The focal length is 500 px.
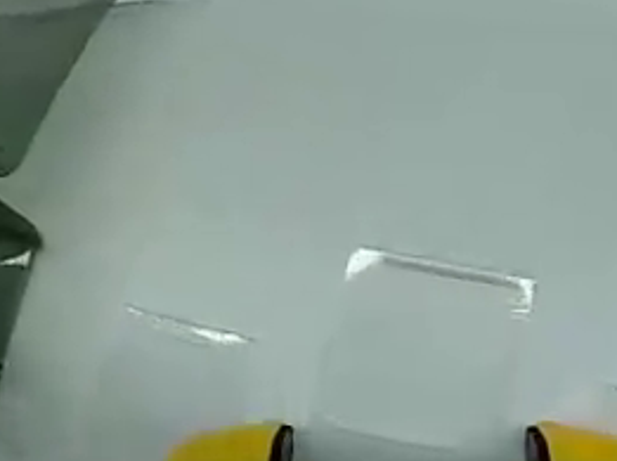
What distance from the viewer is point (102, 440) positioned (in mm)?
139

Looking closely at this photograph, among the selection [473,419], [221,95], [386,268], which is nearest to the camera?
[473,419]

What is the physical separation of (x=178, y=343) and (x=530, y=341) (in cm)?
10.3

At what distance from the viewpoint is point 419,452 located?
0.396 ft

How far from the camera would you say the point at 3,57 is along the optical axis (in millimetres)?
198

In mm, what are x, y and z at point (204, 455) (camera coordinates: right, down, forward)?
(-22, 44, 90)

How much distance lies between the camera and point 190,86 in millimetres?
186

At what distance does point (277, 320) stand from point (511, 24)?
0.451 ft

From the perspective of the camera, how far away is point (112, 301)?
0.514 feet

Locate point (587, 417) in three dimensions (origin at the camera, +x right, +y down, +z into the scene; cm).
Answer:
(7.3, 5.2, 11.3)

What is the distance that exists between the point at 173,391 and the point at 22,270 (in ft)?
0.26

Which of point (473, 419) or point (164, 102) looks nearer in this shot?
point (473, 419)

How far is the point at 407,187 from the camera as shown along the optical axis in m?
0.15

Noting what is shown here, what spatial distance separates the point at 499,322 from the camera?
12.9cm

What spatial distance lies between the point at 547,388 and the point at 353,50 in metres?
0.13

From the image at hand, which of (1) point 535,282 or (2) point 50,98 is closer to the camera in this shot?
(1) point 535,282

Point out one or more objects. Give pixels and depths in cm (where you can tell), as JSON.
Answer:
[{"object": "flat smoky panel", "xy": [1, 57], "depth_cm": 19.8}, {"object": "clear divider", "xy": [424, 341]}]

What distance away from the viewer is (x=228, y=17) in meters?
0.20
